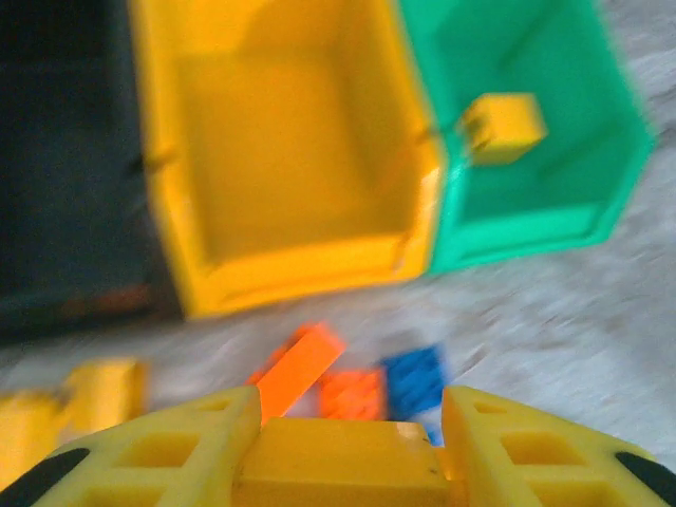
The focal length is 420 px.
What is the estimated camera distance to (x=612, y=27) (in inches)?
13.41

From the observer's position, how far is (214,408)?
0.079 metres

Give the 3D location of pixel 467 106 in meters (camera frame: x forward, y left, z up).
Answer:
(0.289, -0.087, 0.104)

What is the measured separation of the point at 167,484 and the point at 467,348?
0.217 m

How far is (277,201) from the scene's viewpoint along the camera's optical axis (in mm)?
247

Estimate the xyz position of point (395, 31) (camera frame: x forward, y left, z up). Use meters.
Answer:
(0.201, -0.026, 0.109)

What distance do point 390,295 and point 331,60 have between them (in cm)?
16.3

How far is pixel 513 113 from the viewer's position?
10.06 inches

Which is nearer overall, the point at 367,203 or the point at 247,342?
the point at 247,342

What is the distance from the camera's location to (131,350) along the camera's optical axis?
21.5 cm

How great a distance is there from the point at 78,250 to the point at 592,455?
9.58 inches

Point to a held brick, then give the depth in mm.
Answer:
(338, 465), 74 mm

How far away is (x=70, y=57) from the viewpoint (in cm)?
24.4

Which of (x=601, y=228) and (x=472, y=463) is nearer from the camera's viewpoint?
(x=472, y=463)

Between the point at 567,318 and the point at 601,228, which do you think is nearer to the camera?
the point at 601,228

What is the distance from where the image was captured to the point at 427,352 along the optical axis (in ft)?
0.728

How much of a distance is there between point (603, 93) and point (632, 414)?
19.4 centimetres

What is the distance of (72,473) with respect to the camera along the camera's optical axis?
0.057 m
